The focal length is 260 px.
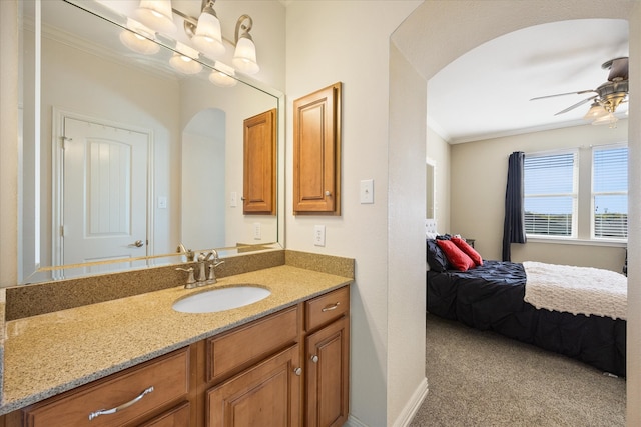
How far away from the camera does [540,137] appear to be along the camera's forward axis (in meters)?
4.31

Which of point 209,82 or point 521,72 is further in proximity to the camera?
point 521,72

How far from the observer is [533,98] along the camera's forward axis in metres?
3.02

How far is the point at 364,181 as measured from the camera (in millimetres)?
1379

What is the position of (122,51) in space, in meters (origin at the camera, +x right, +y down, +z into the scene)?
(-0.84, -0.69, 1.11)

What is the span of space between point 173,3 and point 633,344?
2.40 metres

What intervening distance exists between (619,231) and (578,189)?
2.47ft

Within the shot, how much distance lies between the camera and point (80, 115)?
3.35ft

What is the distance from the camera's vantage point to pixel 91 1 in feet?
3.31

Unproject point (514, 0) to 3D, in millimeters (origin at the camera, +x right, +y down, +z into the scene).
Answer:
(853, -939, 1157)

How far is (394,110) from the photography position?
1.35 m

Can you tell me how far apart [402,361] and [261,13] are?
2.22 m

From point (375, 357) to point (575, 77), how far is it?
348 centimetres

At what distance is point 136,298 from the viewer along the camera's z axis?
1.08m

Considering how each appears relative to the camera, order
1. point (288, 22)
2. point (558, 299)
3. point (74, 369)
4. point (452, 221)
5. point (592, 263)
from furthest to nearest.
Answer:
point (452, 221) > point (592, 263) > point (558, 299) > point (288, 22) > point (74, 369)

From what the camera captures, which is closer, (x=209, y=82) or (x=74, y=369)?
(x=74, y=369)

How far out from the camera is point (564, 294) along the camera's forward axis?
215 centimetres

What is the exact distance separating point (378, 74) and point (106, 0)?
1180 millimetres

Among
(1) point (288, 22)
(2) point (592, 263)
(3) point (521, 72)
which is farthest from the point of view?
(2) point (592, 263)

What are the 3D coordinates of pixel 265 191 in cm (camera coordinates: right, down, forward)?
(-36, -15, 173)

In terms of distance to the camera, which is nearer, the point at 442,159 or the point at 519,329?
the point at 519,329

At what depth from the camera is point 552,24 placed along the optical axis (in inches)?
78.5

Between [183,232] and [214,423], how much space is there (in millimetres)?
855
